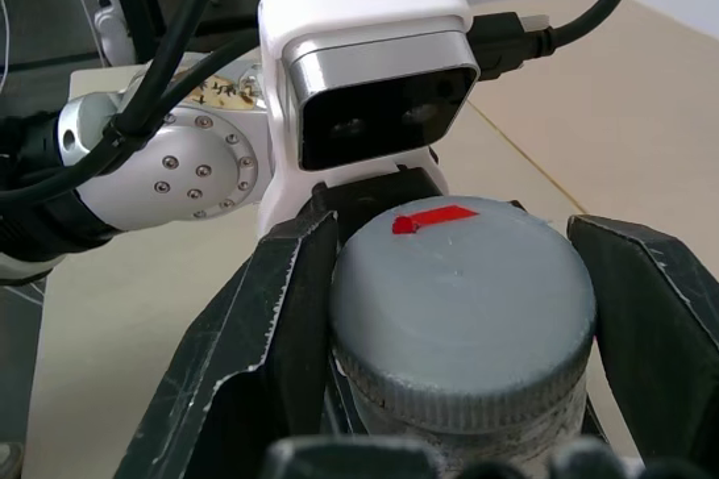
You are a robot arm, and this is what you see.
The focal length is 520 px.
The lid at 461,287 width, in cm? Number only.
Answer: 4.4
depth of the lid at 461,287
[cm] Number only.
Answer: 8.9
